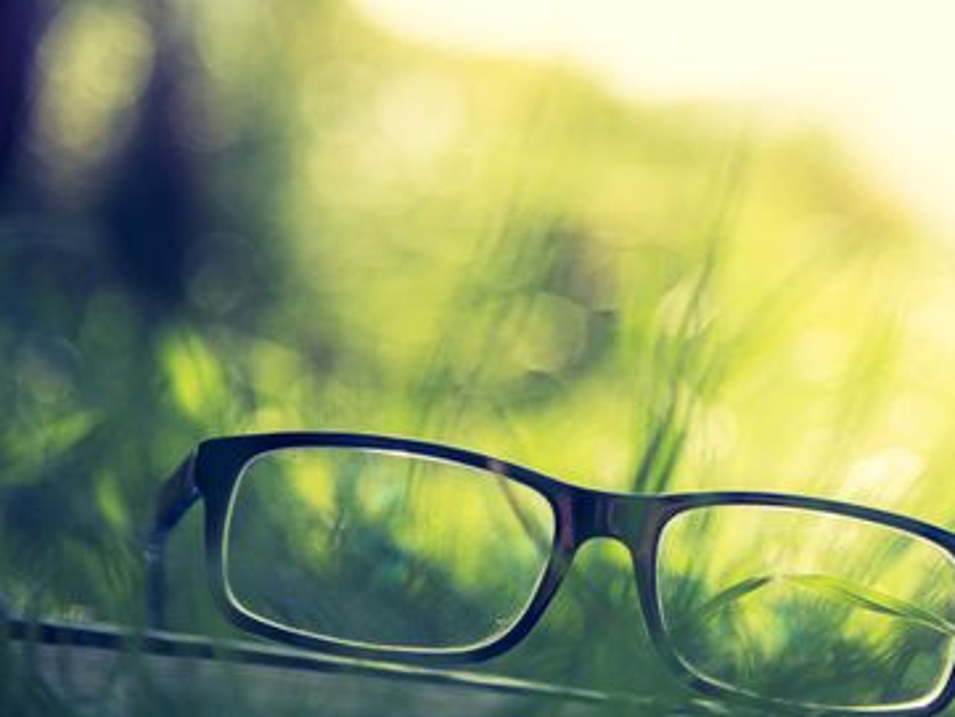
what depth is the right lens near (384, 546) at
Measure in millimeters. Answer in a sentence. The right lens near (384, 546) is at a depth of 433 millimetres.
Before I go further, how long is the right lens near (384, 546), in millimeters? Answer in a sentence. Along its longest axis, the right lens near (384, 546) measures 57 millimetres.
